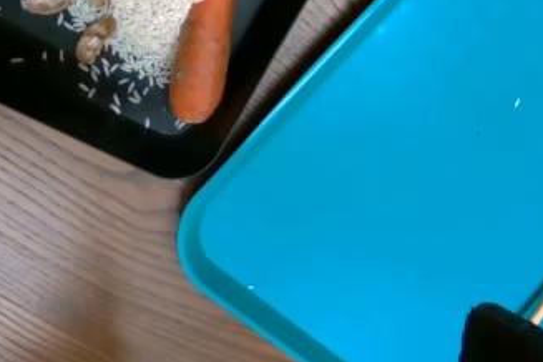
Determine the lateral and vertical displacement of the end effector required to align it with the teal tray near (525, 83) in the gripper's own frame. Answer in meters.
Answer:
0.192 meters right, 0.043 meters down
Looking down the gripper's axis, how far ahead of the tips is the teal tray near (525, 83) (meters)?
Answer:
0.233 meters
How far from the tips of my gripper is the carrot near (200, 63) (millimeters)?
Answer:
194 millimeters
